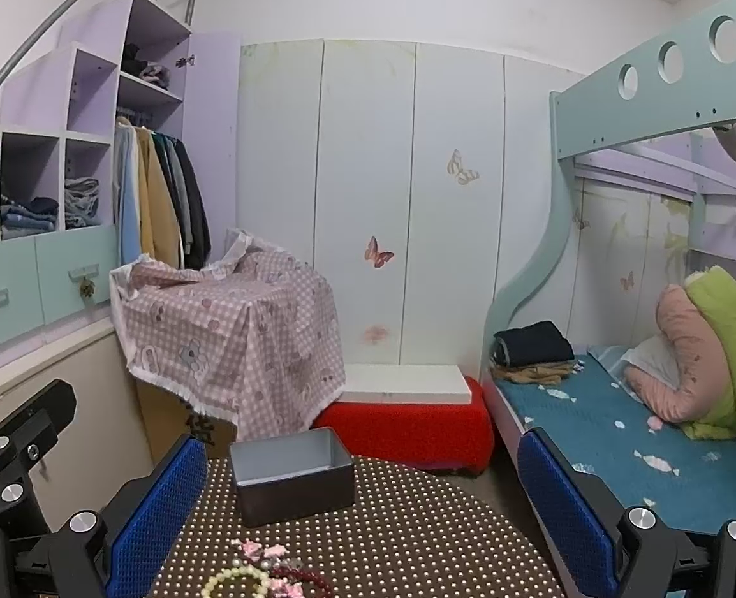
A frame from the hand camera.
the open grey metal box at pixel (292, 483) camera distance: 0.41 m
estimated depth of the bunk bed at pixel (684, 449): 0.92 m
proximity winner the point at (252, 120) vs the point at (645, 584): The point at (645, 584)
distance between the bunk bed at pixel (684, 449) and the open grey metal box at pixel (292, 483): 1.27 m
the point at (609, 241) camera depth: 1.61 m
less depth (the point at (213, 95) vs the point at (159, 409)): The point at (159, 409)
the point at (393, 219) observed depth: 1.66 m
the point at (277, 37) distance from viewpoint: 1.49 m
